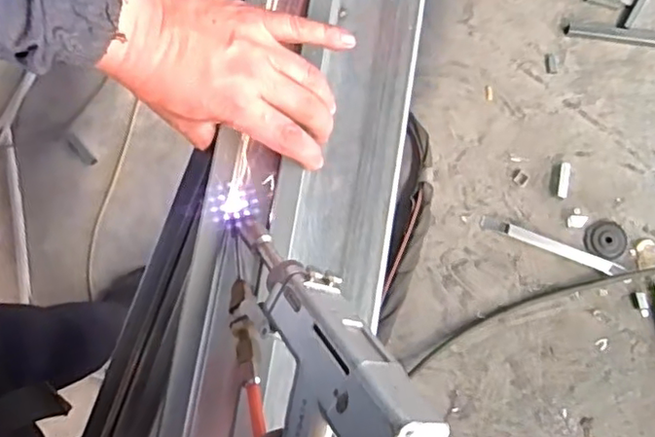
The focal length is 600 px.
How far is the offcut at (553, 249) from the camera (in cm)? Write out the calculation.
Edges: (482, 219), (622, 273)
True span: about 34.2 cm
Apparent span = sqrt((622 - 482)^2 + (273 - 219)^2) = 150 px
Depth = focal length * true span / apparent span = 600 * 34.2 / 150 = 136.8 cm
